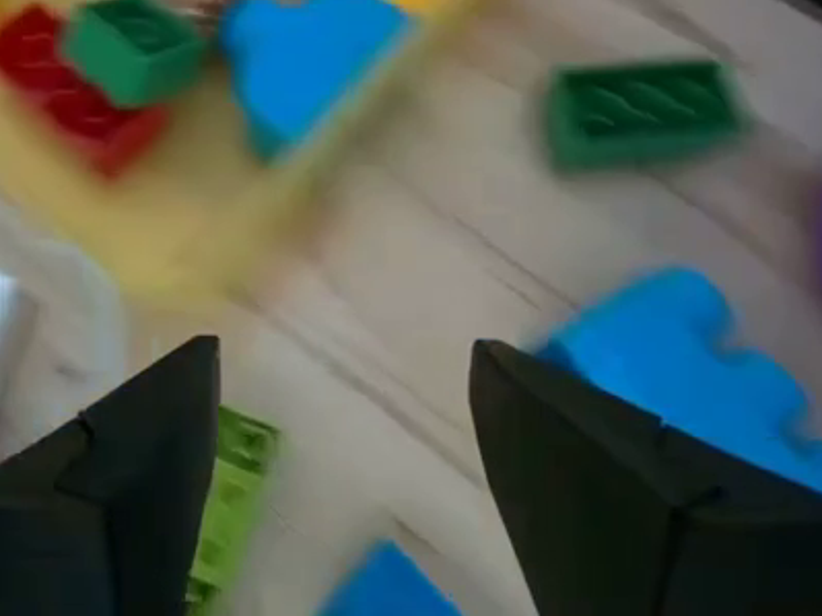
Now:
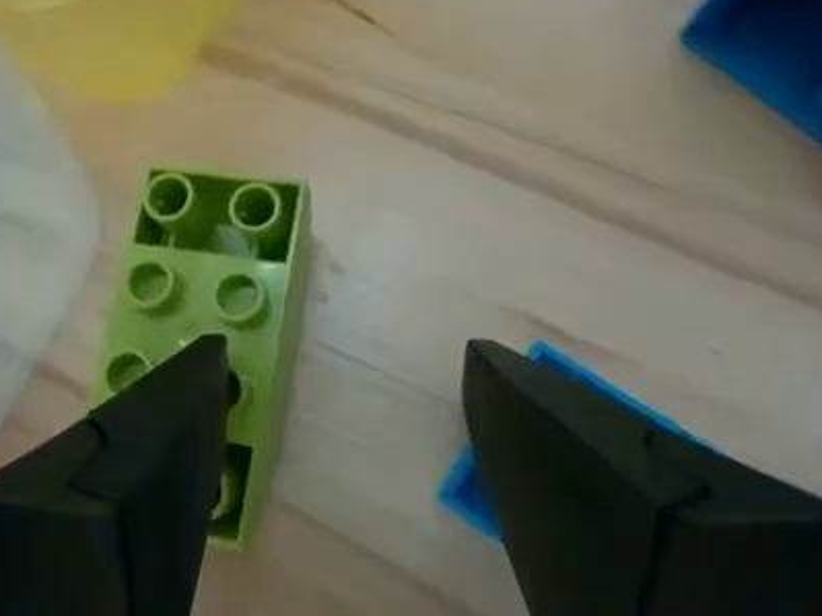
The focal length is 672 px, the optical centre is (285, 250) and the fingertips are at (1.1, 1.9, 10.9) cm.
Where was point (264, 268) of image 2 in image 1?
[248, 477]
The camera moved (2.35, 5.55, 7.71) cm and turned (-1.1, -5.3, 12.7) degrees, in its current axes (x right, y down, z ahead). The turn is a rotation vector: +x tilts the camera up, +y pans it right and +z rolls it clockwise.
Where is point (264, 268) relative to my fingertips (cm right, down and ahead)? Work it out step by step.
Match in image 1: (248, 477)
Lens distortion: small
Corrected for the turn = (248, 477) rotated by (1.1, 5.3, -12.7) degrees = (359, 459)
Shift in y = 459 - 268 = 191 px
Pixels from centre = 459 - 250 = 209 px
Depth = (focal length * move down - pixels from centre * move ahead) / shift = (672 * 5.55 - 209 * 7.71) / 191 = (3729.6 - 1611.39) / 191 = 2118.21 / 191 = 11.1 cm
Right of the camera = (x - centre x) * depth / focal length = (264 - 285) * 11.1 / 672 = -0.3 cm
Down from the camera = (y - centre y) * depth / focal length = (268 - 250) * 11.1 / 672 = 0.3 cm
Offset = (right, down, depth) - fingertips = (-0.3, 0.3, 11.1) - (1.1, 1.9, 10.9) = (-1.4, -1.6, 0.2) cm
If I closed now, would that point be between the fingertips? maybe
